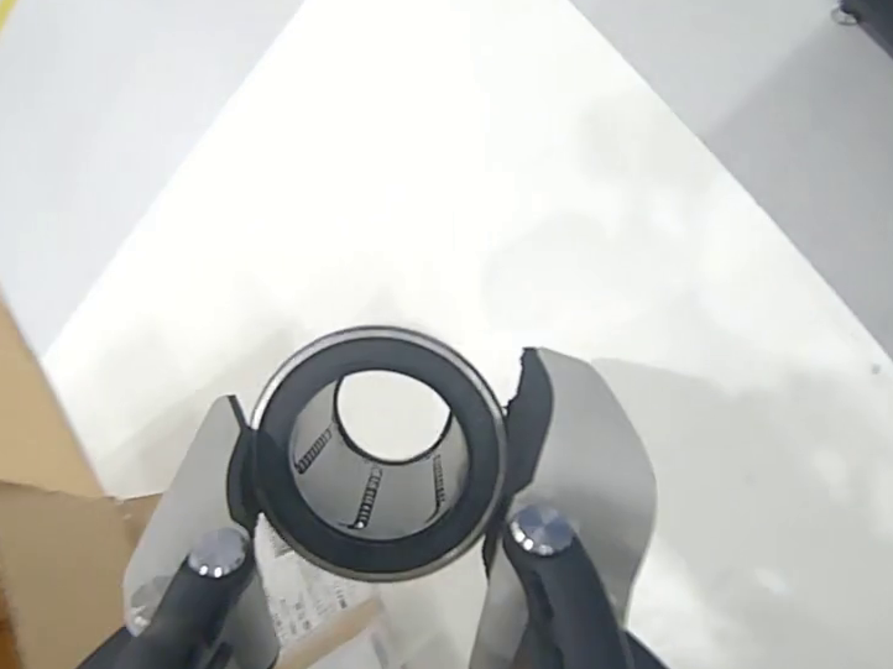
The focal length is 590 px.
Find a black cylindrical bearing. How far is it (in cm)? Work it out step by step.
Position in the image: (355, 512)
Edges: (378, 327), (378, 580)
Size in pixels = 580 − 327 = 253 px
Actual size ≈ 4.8 cm
Distance = focal length × actual size ÷ size in pixels = 590 × 4.8 ÷ 253 = 11.2 cm
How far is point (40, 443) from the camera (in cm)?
26.5
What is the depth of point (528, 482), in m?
0.09
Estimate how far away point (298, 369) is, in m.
0.11
